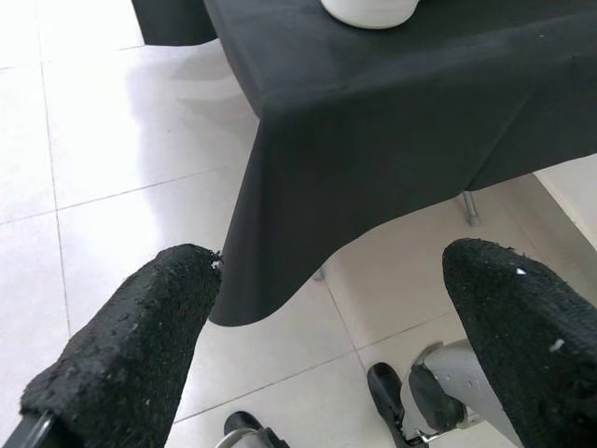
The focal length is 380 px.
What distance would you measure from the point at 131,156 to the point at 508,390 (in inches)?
40.45

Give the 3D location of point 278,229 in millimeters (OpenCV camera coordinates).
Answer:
(-16, 4, 271)

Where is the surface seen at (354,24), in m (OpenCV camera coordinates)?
(0.033, -0.124, 0.237)

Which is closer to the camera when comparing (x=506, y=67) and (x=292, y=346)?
(x=506, y=67)

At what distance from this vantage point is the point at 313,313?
830 mm

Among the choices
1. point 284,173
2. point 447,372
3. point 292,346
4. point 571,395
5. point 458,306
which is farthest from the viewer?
point 292,346

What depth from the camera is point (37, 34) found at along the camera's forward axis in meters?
1.08

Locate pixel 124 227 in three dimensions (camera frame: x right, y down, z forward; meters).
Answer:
(-0.413, 0.009, 0.886)

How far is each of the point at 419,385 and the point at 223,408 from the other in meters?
0.41

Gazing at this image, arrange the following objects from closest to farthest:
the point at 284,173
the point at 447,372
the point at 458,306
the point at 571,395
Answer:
the point at 571,395 → the point at 458,306 → the point at 284,173 → the point at 447,372

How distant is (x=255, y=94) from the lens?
21.4 centimetres

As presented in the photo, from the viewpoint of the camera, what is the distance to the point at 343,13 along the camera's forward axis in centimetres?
23.4

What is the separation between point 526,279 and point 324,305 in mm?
788

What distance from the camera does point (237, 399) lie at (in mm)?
733

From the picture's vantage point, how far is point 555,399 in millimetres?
62

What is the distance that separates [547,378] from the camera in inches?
2.49

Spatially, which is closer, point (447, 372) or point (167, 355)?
point (167, 355)

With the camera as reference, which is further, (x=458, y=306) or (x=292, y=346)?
(x=292, y=346)

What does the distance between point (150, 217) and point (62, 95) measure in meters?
0.44

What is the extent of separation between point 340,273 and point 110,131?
69.3 cm

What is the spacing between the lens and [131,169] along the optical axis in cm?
94.9

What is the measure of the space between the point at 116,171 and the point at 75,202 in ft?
0.39

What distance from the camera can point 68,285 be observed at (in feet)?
2.67
